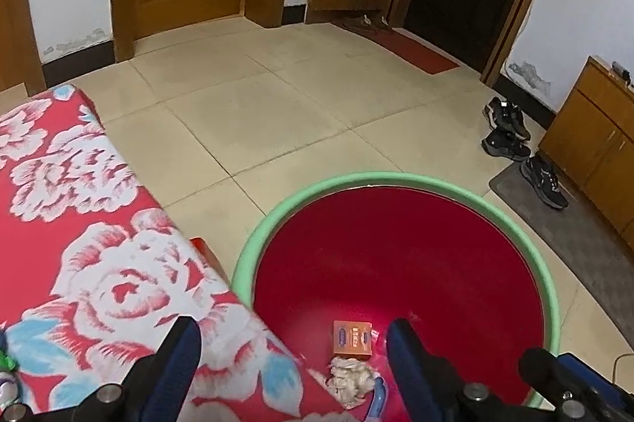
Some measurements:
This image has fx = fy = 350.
Range to the crumpled tissue at <351, 381>? Give it in cm.
38.6 centimeters.
Compute the depth of the floral tablecloth at <15, 220> in camera coordinates. Give it in cm.
18.1 centimeters.
I want to know how far the orange box at <351, 339> is from the camera. Give it in cm.
41.0 centimeters.
